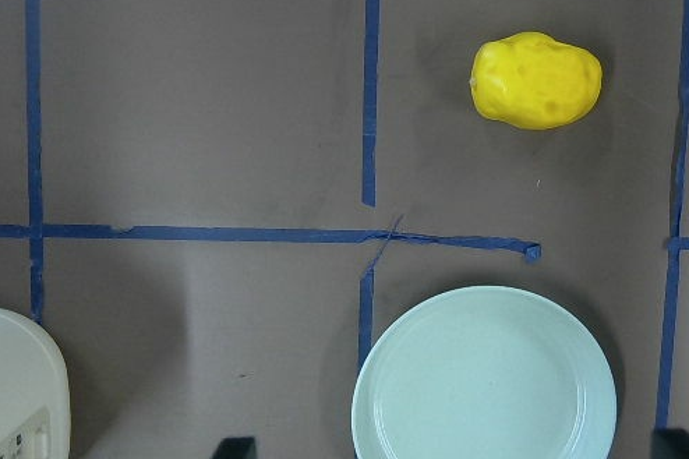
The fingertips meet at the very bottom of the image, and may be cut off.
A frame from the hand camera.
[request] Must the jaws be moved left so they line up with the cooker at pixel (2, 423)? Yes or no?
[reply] Yes
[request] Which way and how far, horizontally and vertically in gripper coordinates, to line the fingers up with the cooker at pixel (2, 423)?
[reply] Left: 24.9 centimetres, then down: 8.5 centimetres
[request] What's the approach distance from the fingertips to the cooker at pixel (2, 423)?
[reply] 21.3 centimetres
